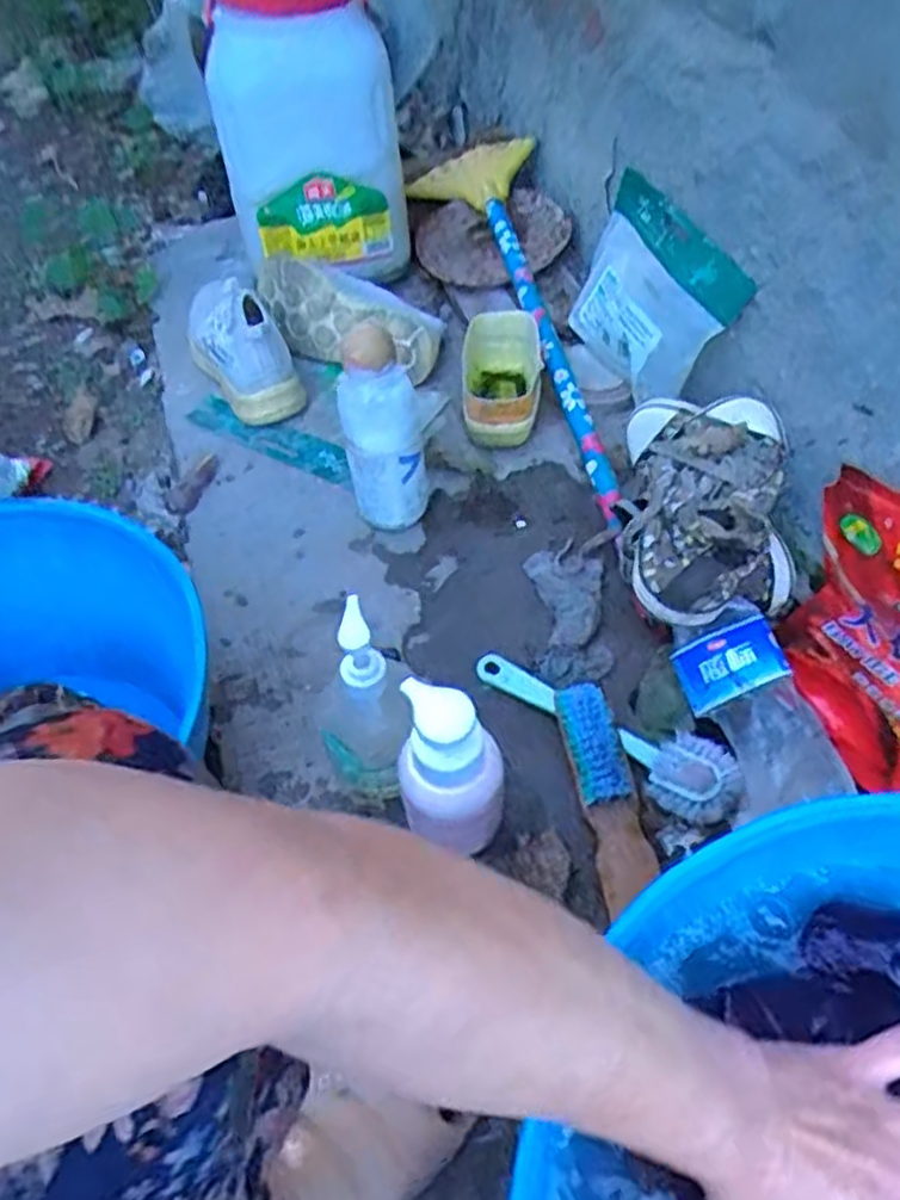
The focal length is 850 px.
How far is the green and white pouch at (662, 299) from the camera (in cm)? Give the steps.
Opposite edges: (619, 182), (751, 301)
Physical size ~ 17.4 cm
Size in pixels = sqrt((751 - 619)**2 + (301 - 182)**2) = 178 px
Distance = focal length * physical size / size in pixels = 850 * 17.4 / 178 = 83.1 cm
